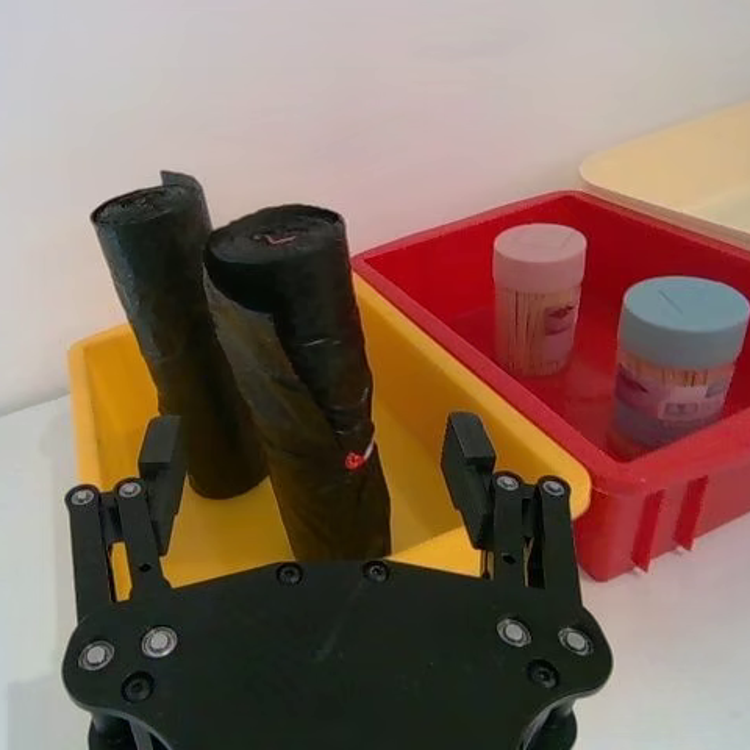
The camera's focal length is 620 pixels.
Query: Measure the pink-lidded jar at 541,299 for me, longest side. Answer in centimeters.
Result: Approx. 9.7cm
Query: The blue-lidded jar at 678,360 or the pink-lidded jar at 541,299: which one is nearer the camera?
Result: The blue-lidded jar
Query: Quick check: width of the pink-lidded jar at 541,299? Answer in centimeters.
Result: Approx. 5.0cm
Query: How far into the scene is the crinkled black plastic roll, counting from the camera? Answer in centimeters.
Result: Approx. 27.7cm
